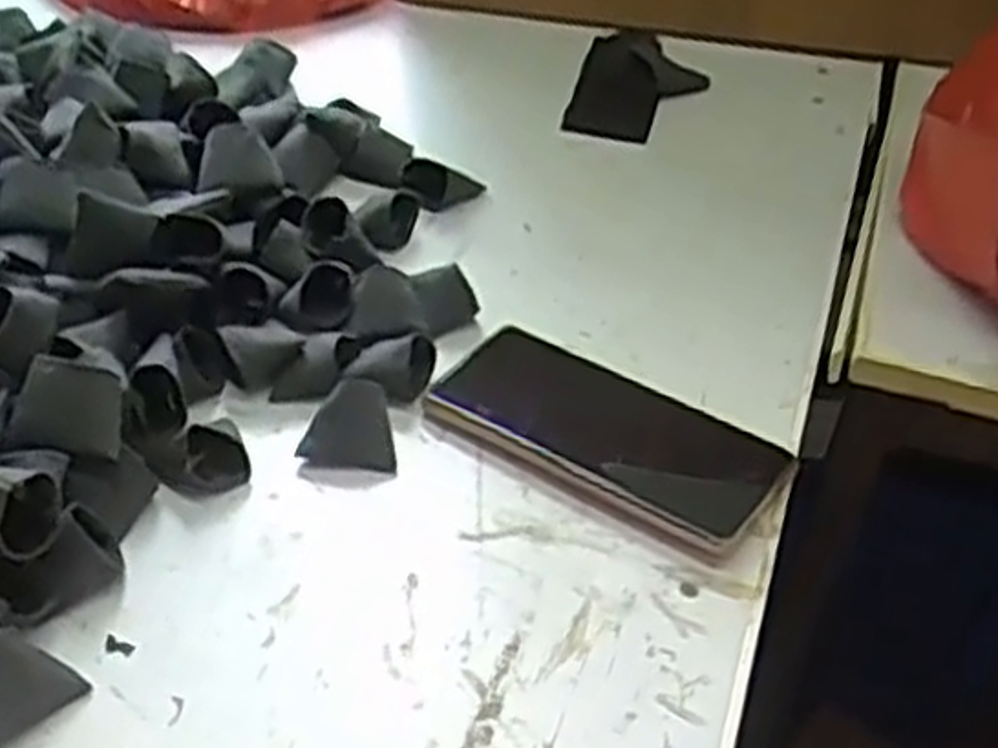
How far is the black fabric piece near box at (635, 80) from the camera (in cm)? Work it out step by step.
Edges: (574, 87), (709, 87)
Real span across the view ≈ 8.7 cm
Apparent span = 709 − 574 = 135 px
Focal length ≈ 1240 px
Distance = focal length × real span ÷ apparent span = 1240 × 8.7 ÷ 135 = 79.9 cm
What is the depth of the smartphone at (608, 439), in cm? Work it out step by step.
Edges: (459, 363), (760, 511)
Real span across the view ≈ 15.4 cm
Apparent span = √((760 − 459)² + (511 − 363)²) = 335 px
Distance = focal length × real span ÷ apparent span = 1240 × 15.4 ÷ 335 = 57.0 cm
